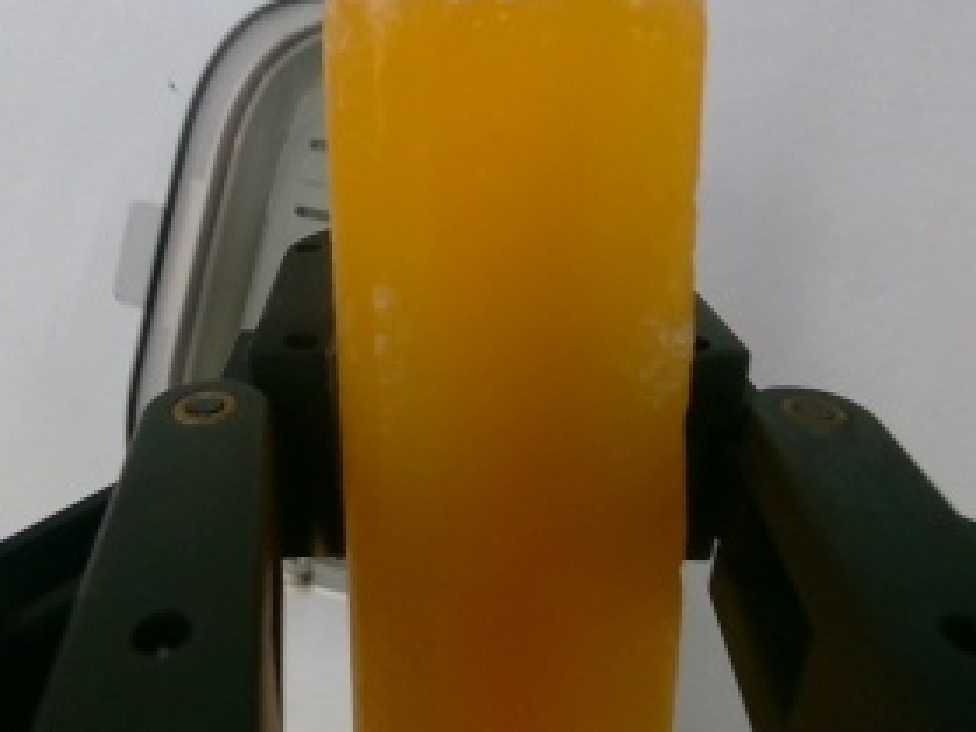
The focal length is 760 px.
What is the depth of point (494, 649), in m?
0.078
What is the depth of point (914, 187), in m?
0.197
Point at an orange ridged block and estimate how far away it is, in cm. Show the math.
Pixel: (515, 92)
Endpoints: (341, 353), (690, 353)
Apparent span = 690 - 341 = 349 px
Real span: about 3.4 cm
Distance = focal length * real span / apparent span = 760 * 3.4 / 349 = 7.4 cm
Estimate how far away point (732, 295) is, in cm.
20.1
